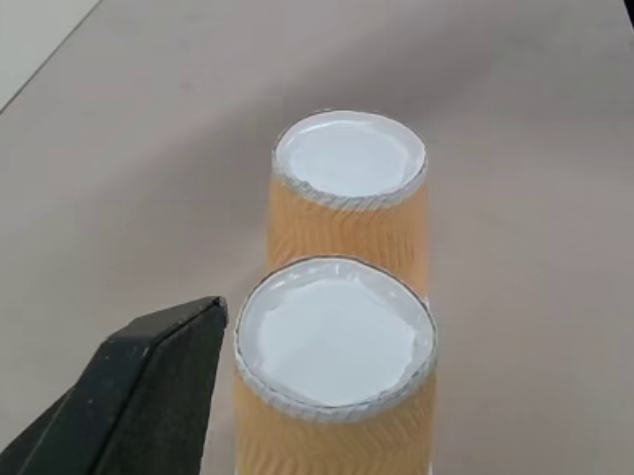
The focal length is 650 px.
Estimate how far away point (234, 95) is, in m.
0.379
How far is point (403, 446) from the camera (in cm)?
17.0
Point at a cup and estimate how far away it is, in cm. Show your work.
Position in the image: (334, 335)
Edge pixels: (236, 416), (433, 416)
Size in pixels = 433 − 236 = 197 px
Real size ≈ 5.2 cm
Depth = focal length × real size ÷ size in pixels = 650 × 5.2 ÷ 197 = 17.2 cm
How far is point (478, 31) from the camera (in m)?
0.456
